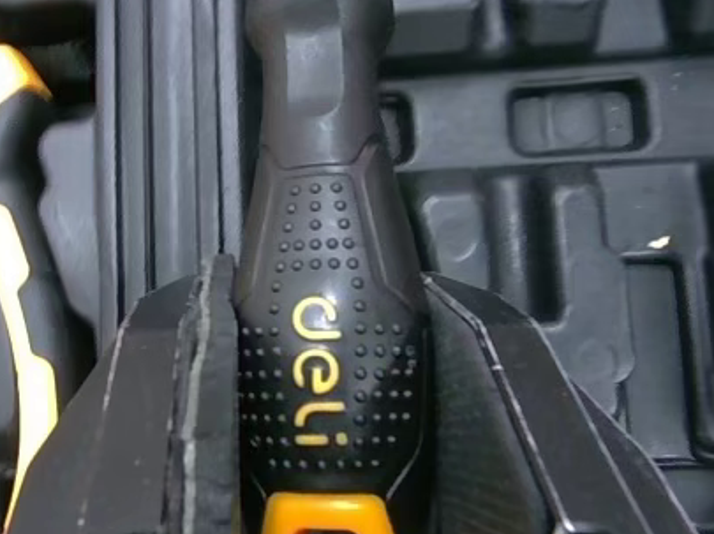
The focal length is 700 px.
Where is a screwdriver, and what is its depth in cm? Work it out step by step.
Location: (334, 326)
Edge pixels: (245, 234), (411, 229)
Span in pixels = sqrt((411 - 245)^2 + (234 - 229)^2) = 166 px
Physical span: about 2.0 cm
Depth = focal length * physical span / span in pixels = 700 * 2.0 / 166 = 8.4 cm
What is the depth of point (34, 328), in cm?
11.4
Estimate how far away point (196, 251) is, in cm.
11.4
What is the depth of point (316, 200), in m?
0.082
